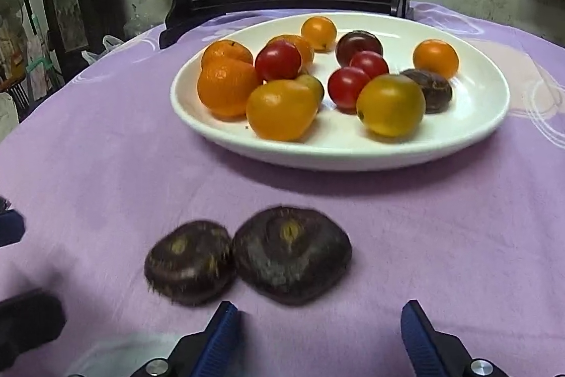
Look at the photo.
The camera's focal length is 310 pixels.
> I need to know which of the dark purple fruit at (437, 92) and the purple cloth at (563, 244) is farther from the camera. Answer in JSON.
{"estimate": "dark purple fruit"}
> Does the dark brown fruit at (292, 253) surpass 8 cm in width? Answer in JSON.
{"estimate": false}
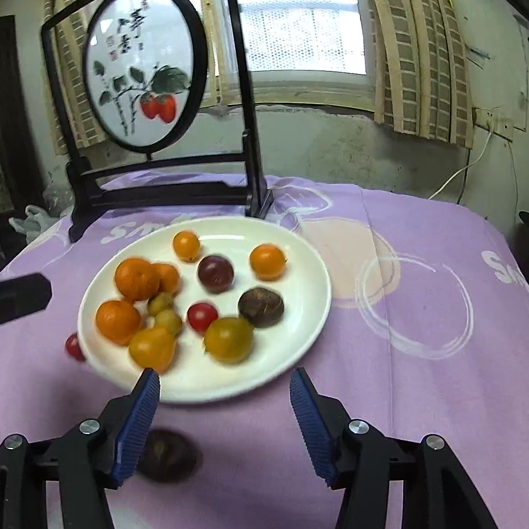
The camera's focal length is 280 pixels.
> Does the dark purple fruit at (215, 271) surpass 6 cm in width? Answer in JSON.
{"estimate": false}
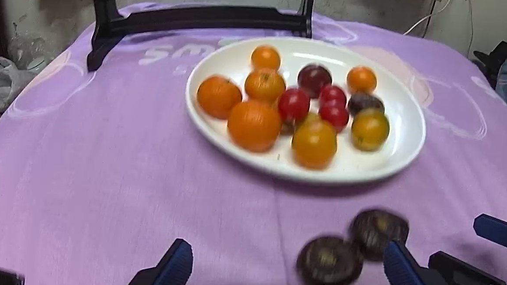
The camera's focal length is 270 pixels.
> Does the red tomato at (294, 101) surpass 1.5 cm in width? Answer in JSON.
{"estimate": true}
